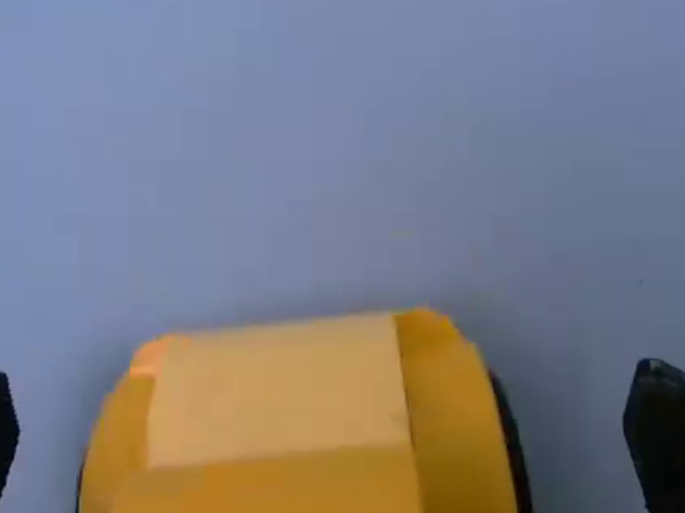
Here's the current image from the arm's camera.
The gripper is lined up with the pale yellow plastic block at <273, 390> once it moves 0.2 inches to the left and 0.4 inches up.
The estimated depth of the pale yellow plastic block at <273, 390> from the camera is 3.3 inches.
